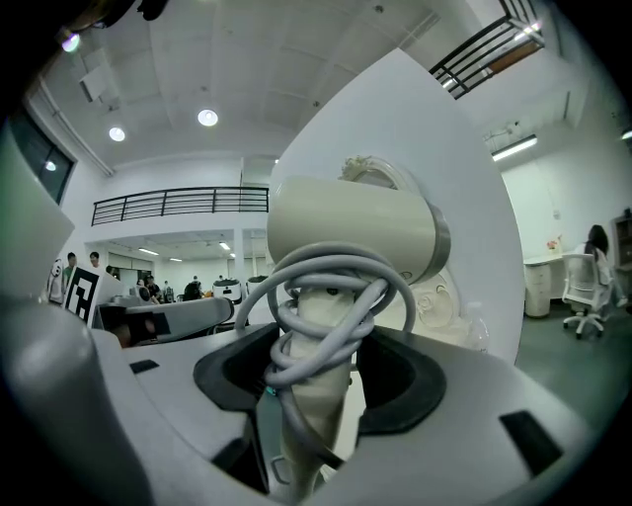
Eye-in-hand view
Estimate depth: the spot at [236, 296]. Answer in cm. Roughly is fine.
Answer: 251 centimeters or so.
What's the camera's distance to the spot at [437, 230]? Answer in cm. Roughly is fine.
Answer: Looks like 8 centimeters.
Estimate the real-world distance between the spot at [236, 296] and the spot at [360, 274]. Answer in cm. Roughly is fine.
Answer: I'd say 298 centimeters.
